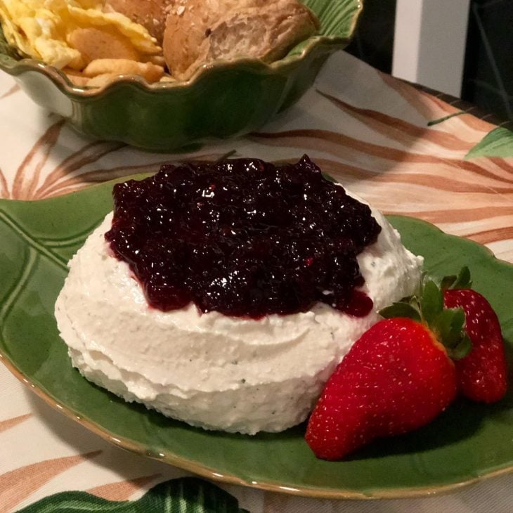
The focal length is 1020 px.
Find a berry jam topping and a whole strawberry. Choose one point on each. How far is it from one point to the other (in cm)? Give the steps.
Berry jam topping: pixel (242, 237), depth: about 37.6 cm
Whole strawberry: pixel (382, 388), depth: about 34.4 cm
Offset in the image plane: about 7.0 cm
Depth offset = 37.6 - 34.4 = 3.2 cm
Distance = sqrt(offset in the image plane^2 + depth offset^2) = sqrt(7.0^2 + 3.2^2) = 7.7 cm
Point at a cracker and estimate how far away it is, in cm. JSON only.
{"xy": [124, 69], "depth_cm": 51.7}
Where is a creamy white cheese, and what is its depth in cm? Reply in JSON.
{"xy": [216, 341], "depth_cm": 35.7}
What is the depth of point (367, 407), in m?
0.343
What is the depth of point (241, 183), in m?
0.397
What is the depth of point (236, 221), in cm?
38.4
